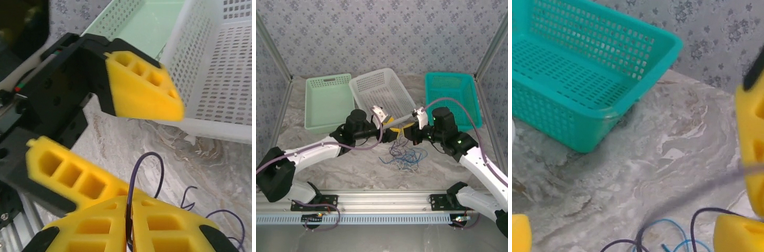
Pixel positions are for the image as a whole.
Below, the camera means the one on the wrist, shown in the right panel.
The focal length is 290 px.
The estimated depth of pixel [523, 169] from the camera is 343 mm.
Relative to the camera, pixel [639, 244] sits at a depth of 300 mm.
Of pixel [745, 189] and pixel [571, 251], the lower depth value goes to pixel [571, 251].
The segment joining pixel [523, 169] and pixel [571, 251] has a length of 117 mm.
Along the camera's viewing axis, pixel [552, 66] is 508 mm out.
